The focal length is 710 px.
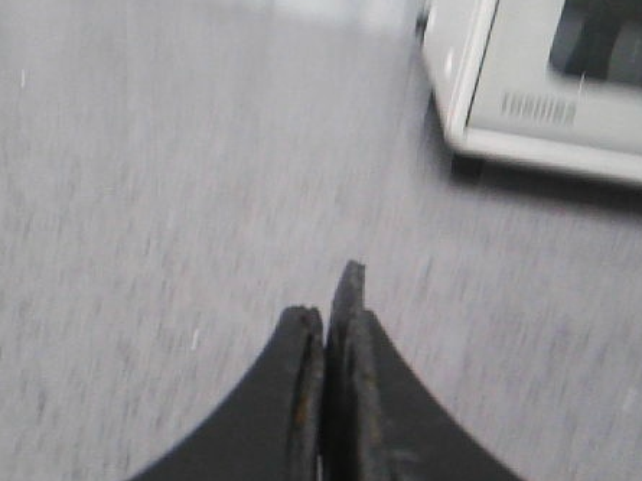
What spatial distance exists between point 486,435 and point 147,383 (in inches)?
4.27

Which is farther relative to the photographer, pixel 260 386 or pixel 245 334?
pixel 245 334

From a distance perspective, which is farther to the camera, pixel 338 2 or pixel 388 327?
pixel 338 2

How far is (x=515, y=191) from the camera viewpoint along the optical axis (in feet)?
1.344

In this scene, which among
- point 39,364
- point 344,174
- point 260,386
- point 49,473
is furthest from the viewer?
point 344,174

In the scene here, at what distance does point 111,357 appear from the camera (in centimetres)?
23.5

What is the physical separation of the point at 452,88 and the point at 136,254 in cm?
20.0

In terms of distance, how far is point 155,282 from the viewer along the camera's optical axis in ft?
0.907

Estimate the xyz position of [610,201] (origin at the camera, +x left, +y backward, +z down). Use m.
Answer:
(-0.172, -0.418, -0.023)

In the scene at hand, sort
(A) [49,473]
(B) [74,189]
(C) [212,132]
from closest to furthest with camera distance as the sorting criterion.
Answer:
(A) [49,473] → (B) [74,189] → (C) [212,132]

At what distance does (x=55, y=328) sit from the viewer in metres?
0.244

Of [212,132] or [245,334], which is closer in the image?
[245,334]

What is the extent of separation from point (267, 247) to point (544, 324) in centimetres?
12.1

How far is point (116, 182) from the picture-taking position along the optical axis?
1.131 ft

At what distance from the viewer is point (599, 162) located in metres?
0.361

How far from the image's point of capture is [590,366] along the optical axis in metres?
0.269

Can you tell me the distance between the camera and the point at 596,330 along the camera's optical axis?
292mm

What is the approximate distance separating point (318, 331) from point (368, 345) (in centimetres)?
1.5

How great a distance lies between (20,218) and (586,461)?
23.7 cm

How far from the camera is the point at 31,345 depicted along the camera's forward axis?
0.771 feet

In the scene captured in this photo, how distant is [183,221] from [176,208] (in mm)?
13

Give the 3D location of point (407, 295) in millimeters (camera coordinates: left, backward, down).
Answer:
(-36, -296, 23)

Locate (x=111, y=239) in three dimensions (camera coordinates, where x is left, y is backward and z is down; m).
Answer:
(0.087, -0.299, -0.001)
